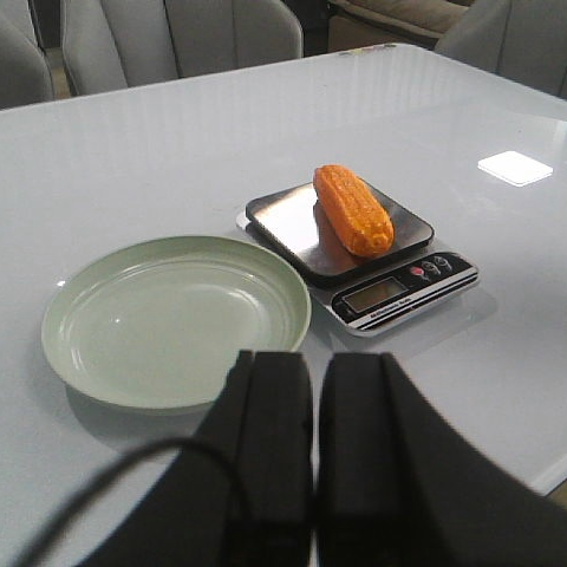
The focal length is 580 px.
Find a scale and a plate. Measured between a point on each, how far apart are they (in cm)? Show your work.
Scale: pixel (372, 294), depth ~ 47.3 cm
Plate: pixel (147, 330), depth ~ 45.0 cm
Gap in the image plane ~ 17.9 cm
Depth gap = 47.3 - 45.0 = 2.3 cm
Straight-line distance = sqrt(gap in the image plane**2 + depth gap**2) = sqrt(17.9**2 + 2.3**2) = 18.0 cm
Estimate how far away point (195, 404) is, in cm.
36.7
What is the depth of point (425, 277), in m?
0.497
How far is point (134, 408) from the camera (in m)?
0.366
